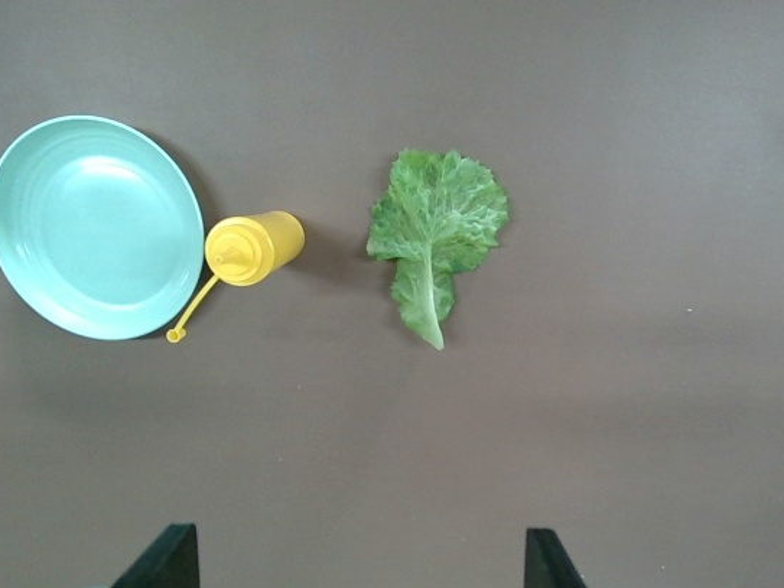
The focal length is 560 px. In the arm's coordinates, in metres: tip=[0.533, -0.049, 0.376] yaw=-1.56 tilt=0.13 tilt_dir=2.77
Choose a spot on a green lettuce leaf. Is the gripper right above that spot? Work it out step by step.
Green lettuce leaf: pixel (439, 215)
Going straight down, the gripper lands at: (406, 312)
Offset right in the image: about 0.030 m
Offset up in the image: about 0.086 m
Image right, in the arm's axes = (cos(yaw), sin(yaw)) = (cos(-1.56), sin(-1.56)) = (0.011, -1.000)
Image up, in the arm's axes = (-sin(yaw), cos(yaw)) = (1.000, 0.011)
Move = offset right * image right + offset up * image up = 0.030 * (0.011, -1.000) + 0.086 * (1.000, 0.011) = (0.086, -0.029) m
Target = tip + move = (0.533, -0.049) + (0.086, -0.029) = (0.619, -0.078) m
Distance to move = sqrt(0.086^2 + (-0.029)^2) = 0.091 m
Lined up (within 0.02 m)? 0.091 >= 0.02, so no
